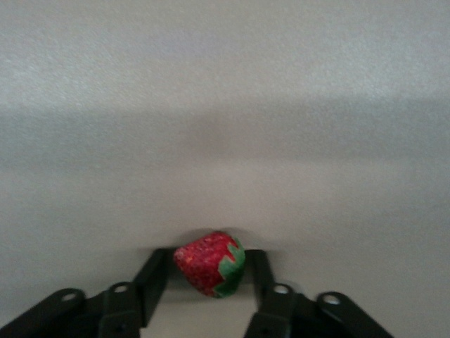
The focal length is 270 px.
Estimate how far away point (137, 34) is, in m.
0.12
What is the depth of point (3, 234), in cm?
14.6
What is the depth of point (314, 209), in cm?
14.3
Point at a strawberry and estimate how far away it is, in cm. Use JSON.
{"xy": [209, 263], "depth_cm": 13.0}
